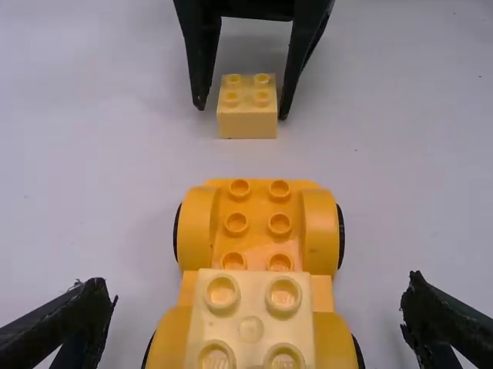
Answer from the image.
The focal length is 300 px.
Not the length, the width: how wide is the yellow block seen at (x=247, y=105)?
1. 0.8 centimetres 2. 3.1 centimetres 3. 6.3 centimetres 4. 1.5 centimetres

2.

Please tell me the depth of the yellow block seen at (x=247, y=105) as seen from the camera.
1. 15.9 centimetres 2. 8.0 centimetres 3. 31.6 centimetres 4. 4.0 centimetres

1.

